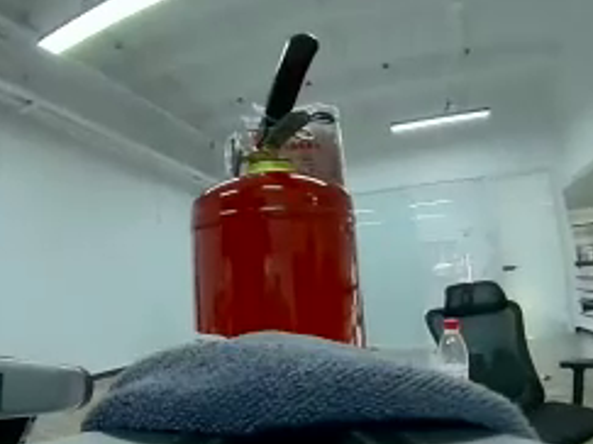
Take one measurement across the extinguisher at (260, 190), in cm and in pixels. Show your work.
Physical size ≈ 9.5 cm
Endpoints: (202, 193), (344, 188)
Size in pixels = √((344 − 202)² + (193 − 188)²) = 142 px
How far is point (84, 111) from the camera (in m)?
3.568
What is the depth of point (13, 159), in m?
3.193
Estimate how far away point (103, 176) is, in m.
4.306
